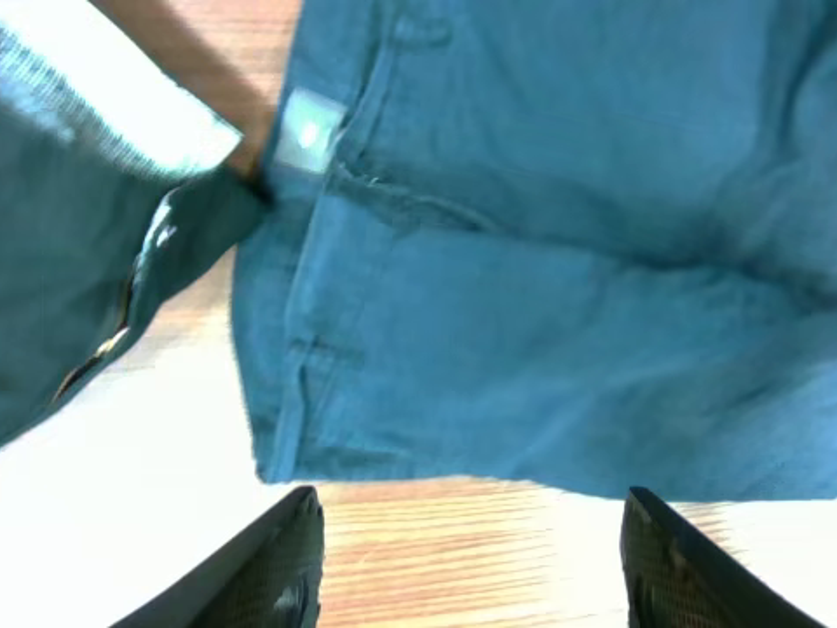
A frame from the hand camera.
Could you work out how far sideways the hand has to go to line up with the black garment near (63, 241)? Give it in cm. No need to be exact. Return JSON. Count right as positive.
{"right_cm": -17}
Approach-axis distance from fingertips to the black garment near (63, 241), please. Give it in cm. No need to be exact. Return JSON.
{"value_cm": 15}
